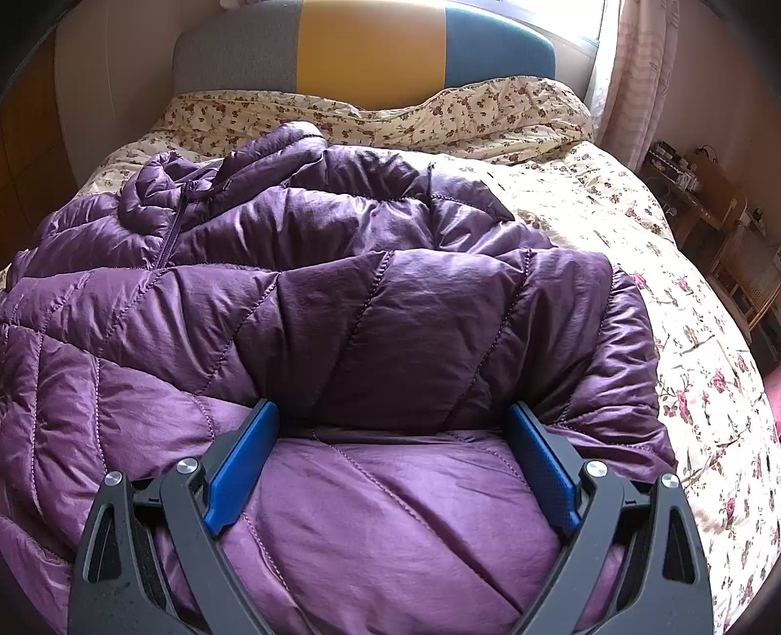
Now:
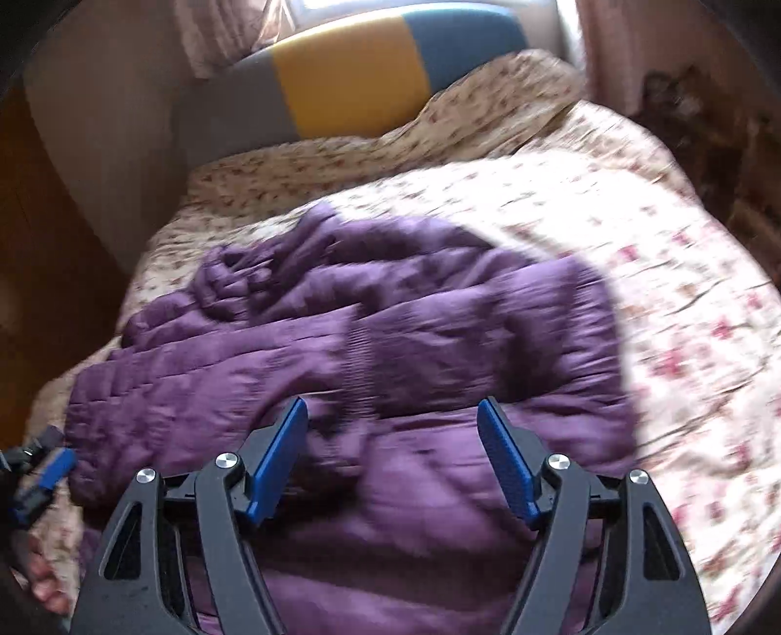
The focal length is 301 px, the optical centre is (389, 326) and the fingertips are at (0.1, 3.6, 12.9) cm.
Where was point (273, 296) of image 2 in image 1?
[208, 210]
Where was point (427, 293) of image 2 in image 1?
[425, 246]
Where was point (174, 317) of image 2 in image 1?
[89, 220]
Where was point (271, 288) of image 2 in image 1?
[209, 200]
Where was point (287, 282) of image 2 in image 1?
[234, 196]
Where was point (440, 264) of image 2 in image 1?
[445, 215]
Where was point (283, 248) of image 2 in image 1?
[240, 157]
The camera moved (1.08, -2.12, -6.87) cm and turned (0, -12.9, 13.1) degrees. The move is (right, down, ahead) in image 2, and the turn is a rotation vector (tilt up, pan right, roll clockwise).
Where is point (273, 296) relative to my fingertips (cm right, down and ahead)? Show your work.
In image 1: (208, 210)
Lens distortion: too large to triangulate
Depth ≈ 23.6 cm
Right of the camera ≈ -9.7 cm
Down from the camera ≈ -2.5 cm
Offset = (right, down, depth) - fingertips = (-9.7, -2.5, 23.6) - (0.1, 3.6, 12.9) = (-9.8, -6.1, 10.7) cm
Is that point where the fingertips would close? no
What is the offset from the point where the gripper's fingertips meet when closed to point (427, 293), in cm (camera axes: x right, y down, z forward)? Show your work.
In image 1: (425, 246)
Lens distortion: small
Without the rotation = (425, 246) rotated by (0, 12.9, -13.1) degrees = (476, 228)
Parallax in y = 228 - 293 = -65 px
Pixels from centre = 228 - 326 = -98 px
Depth = (focal length * move down - pixels from centre * move ahead) / parallax = (301 * (-2.12) - (-98) * (-6.87)) / (-65) = (-638.12 - 673.26) / (-65) = -1311.38 / (-65) = 20.2 cm
Right of the camera = (x - centre x) * depth / focal length = (427 - 389) * 20.2 / 301 = 2.6 cm
Down from the camera = (y - centre y) * depth / focal length = (293 - 326) * 20.2 / 301 = -2.2 cm
Offset = (right, down, depth) - fingertips = (2.6, -2.2, 20.2) - (0.1, 3.6, 12.9) = (2.5, -5.8, 7.3) cm
Is that point where the fingertips would close? no
